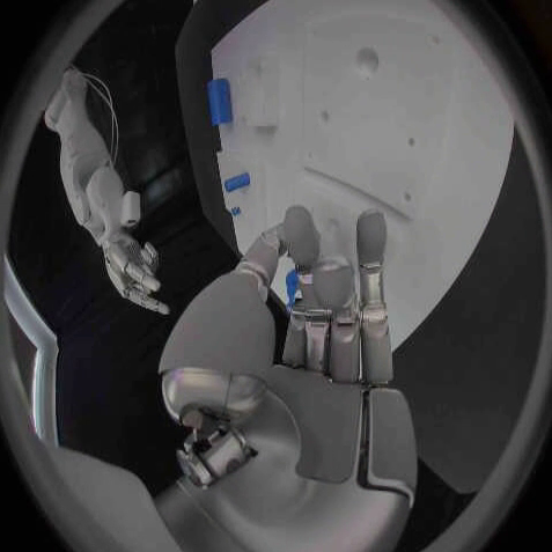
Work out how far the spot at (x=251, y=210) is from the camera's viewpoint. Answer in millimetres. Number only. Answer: 237
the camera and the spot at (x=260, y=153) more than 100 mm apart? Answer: Yes
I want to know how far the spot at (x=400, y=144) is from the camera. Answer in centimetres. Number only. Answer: 7.0
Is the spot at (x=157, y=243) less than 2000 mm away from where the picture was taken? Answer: Yes
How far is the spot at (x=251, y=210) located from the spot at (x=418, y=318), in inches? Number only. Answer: 9.5
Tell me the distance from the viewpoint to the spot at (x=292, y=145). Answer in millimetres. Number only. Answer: 134
